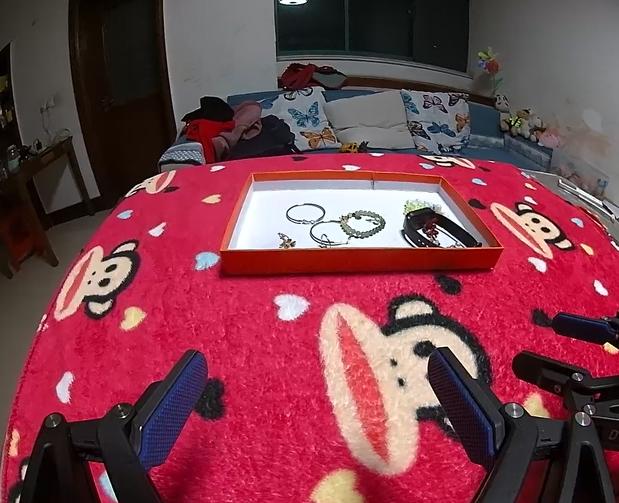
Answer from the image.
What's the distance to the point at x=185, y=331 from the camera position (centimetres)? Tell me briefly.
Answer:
Relative to the camera, the point at x=185, y=331 sits at a depth of 21.9cm.
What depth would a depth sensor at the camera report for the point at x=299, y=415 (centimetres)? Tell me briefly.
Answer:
The point at x=299, y=415 has a depth from the camera of 16.3cm.
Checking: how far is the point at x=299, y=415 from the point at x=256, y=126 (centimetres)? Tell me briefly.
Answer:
The estimated distance from the point at x=256, y=126 to the point at x=299, y=415 is 160.8cm.
